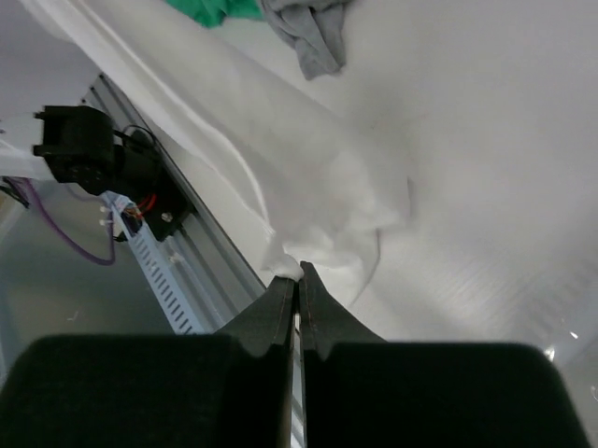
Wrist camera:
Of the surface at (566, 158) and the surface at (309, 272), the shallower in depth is the surface at (309, 272).
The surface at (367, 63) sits 40.2 cm from the camera.
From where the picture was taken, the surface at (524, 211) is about 29.5 cm away.
